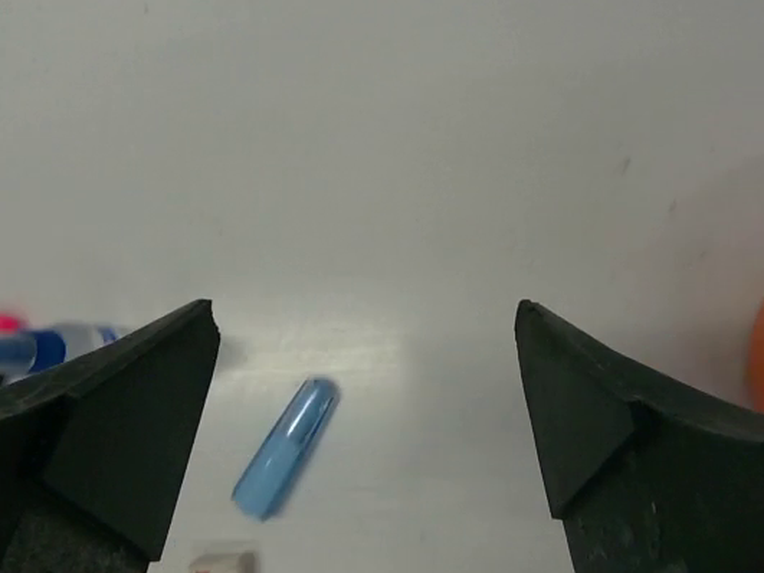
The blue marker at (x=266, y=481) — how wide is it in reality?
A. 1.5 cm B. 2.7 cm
B
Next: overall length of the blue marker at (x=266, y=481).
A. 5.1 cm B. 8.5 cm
B
